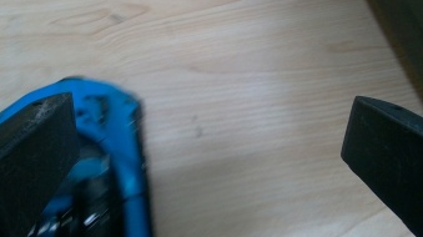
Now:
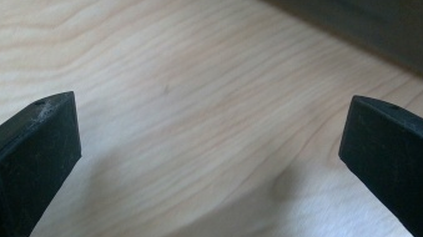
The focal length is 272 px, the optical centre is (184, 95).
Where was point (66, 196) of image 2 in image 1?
out of view
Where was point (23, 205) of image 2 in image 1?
on the gripper
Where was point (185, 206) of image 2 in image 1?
out of view
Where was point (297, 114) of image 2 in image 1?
out of view
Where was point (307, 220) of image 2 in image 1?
out of view
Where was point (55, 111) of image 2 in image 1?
on the gripper
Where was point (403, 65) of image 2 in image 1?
out of view
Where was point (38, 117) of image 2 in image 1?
on the gripper
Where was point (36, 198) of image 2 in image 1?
on the gripper
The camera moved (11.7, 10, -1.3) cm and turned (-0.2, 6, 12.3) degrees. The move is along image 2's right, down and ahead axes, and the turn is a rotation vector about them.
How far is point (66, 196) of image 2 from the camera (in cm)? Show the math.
In image 1: out of view, so can't triangulate
Estimated depth ≈ 10.1 cm
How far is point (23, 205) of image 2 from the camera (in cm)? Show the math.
In image 1: it moves with the camera, so can't triangulate
Estimated depth ≈ 6.2 cm
